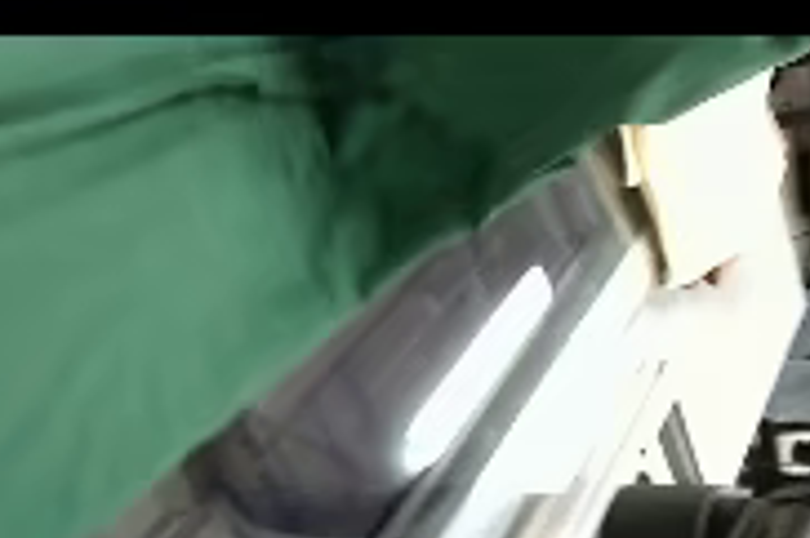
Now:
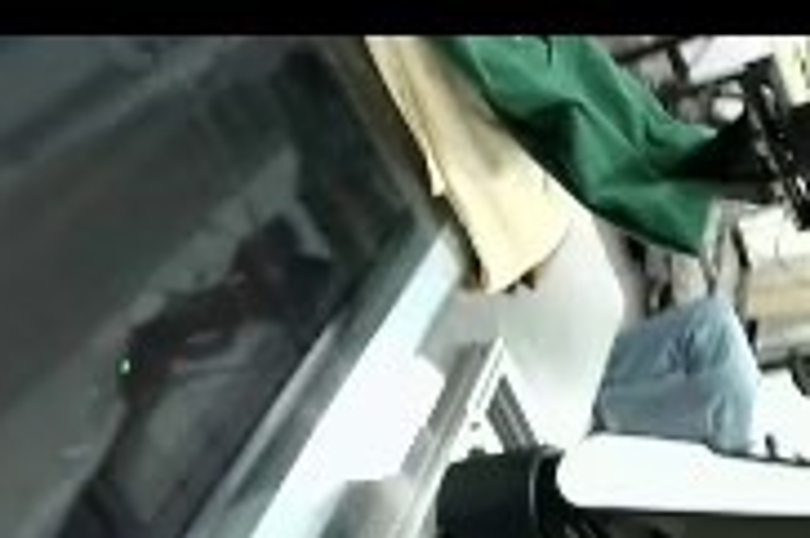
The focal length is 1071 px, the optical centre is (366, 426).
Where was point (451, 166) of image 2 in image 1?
[656, 180]
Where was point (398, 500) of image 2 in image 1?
[563, 521]
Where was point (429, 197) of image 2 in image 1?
[628, 207]
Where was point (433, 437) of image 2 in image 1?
[604, 459]
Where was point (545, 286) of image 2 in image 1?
[726, 288]
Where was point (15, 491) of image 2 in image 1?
[228, 513]
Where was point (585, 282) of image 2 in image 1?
[767, 289]
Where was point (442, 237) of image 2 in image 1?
[636, 250]
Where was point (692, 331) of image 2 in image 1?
out of view
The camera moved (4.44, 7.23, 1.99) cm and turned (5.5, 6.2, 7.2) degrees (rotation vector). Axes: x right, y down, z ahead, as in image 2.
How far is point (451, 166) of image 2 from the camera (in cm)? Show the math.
Same point in image 1: (656, 180)
Lens distortion: small
With the camera's turn undone = (656, 180) rotated by (-5.5, -6.2, -7.2) degrees = (506, 264)
Shift in y = 264 - 166 = 98 px
Pixels from centre = 264 - 426 = -162 px
Depth = (focal length * move down - pixels from centre * move ahead) / shift = (1071 * 7.23 - (-162) * 1.99) / 98 = (7743.33 - (-322.38)) / 98 = 8065.71 / 98 = 82.3 cm
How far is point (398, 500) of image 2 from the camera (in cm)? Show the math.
Same point in image 1: (563, 521)
Lens distortion: small
With the camera's turn undone = (563, 521) rotated by (-5.5, -6.2, -7.2) degrees = (464, 605)
Shift in y = 605 - 500 = 105 px
Pixels from centre = 605 - 426 = 179 px
Depth = (focal length * move down - pixels from centre * move ahead) / shift = (1071 * 7.23 - 179 * 1.99) / 105 = (7743.33 - 356.21) / 105 = 7387.12 / 105 = 70.4 cm
